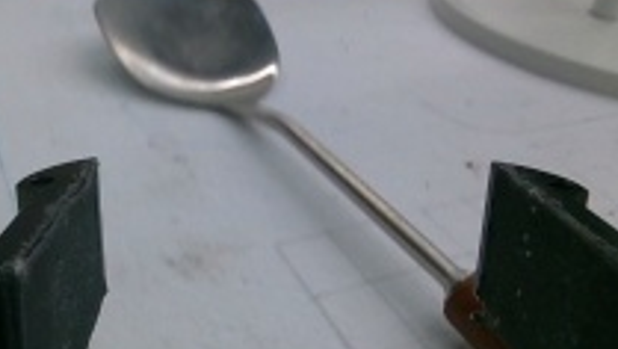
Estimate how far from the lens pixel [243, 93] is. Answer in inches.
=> about 10.9 in
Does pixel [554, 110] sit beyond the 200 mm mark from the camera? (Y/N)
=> Y
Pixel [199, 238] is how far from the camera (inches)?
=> about 7.8 in
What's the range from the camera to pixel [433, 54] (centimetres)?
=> about 35.8 cm
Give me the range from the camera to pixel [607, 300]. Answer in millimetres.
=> about 79 mm
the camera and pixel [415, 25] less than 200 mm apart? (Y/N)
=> N
